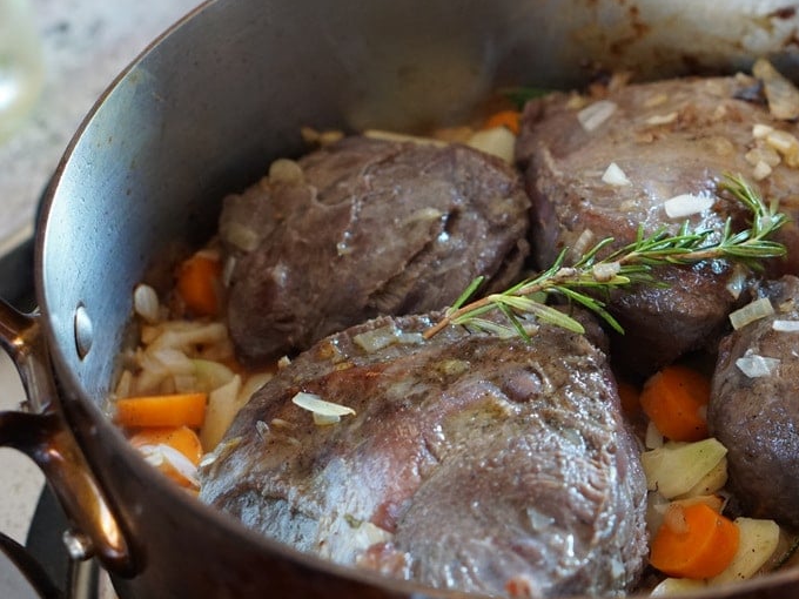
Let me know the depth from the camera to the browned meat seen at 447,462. That's 40.3 cm.
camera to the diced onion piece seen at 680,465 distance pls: Its depth is about 44.3 cm.
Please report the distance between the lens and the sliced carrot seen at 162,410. Depth: 46.8 cm.
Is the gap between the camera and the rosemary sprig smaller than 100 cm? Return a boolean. True
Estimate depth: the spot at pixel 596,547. It's roughly 38.9 cm from the lens.
